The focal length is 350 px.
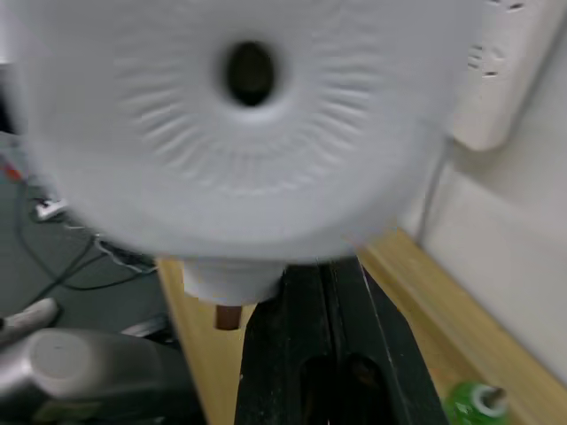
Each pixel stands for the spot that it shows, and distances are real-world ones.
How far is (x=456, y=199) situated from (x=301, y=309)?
1.198 ft

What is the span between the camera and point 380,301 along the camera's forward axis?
0.223 ft

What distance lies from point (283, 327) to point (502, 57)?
283 millimetres

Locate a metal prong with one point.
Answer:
(229,316)

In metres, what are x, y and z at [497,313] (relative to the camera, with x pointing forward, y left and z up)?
(0.380, -0.236, -0.115)

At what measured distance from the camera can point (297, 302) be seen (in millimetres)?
65

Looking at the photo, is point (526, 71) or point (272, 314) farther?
point (526, 71)

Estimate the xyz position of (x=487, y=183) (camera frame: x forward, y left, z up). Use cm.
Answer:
(33.1, -19.6, 2.6)

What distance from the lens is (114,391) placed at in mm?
366

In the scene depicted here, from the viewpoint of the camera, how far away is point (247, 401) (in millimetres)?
55

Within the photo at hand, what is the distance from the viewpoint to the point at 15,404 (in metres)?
0.298

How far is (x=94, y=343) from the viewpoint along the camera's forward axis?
0.371 metres

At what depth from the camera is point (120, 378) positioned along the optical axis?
376mm

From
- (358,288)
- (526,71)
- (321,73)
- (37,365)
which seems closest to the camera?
(321,73)

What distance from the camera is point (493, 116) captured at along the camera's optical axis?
0.898ft

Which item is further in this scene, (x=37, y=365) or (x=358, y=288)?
(x=37, y=365)

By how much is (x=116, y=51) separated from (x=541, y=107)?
1.030 feet
